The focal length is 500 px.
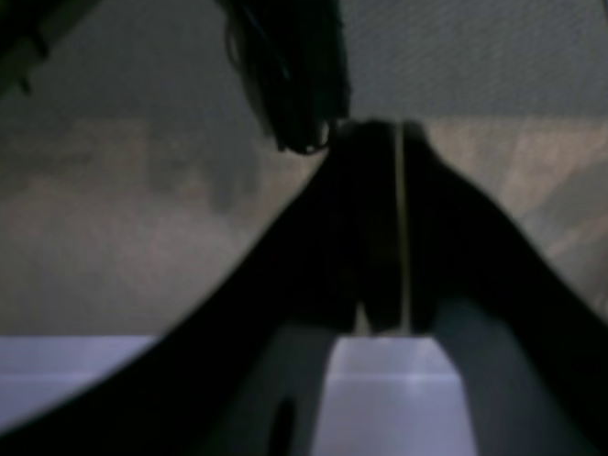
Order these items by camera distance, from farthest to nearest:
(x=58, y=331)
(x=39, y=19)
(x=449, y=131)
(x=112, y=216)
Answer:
(x=58, y=331), (x=112, y=216), (x=449, y=131), (x=39, y=19)

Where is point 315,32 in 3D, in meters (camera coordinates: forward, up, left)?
(0.572, 0.224, -0.015)

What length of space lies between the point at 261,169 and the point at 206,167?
0.08 m

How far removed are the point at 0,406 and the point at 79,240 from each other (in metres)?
0.55

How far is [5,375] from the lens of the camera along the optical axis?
1.30 m

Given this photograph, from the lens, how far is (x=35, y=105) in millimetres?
766

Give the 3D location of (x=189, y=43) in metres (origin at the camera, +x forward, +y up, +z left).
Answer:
(0.659, 0.234, 0.140)

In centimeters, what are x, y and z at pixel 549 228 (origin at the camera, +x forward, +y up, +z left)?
(80.3, -0.3, -42.0)

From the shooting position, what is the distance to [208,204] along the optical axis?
0.87 metres

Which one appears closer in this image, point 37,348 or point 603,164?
point 603,164

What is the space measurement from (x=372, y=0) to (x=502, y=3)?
0.15 m

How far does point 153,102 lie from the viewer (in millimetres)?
735

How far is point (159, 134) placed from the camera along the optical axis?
777 millimetres

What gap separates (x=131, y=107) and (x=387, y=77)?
0.36m

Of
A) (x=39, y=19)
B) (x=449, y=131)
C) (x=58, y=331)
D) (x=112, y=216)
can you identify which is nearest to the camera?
(x=39, y=19)

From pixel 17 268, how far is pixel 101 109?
0.47 m

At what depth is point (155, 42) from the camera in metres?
0.67

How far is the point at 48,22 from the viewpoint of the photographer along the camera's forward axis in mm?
190

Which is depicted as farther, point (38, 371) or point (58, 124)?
point (38, 371)

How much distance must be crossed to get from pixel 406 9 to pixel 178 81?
1.054ft

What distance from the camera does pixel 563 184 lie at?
725 mm

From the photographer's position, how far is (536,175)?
721 mm

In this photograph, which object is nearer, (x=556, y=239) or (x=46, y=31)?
(x=46, y=31)
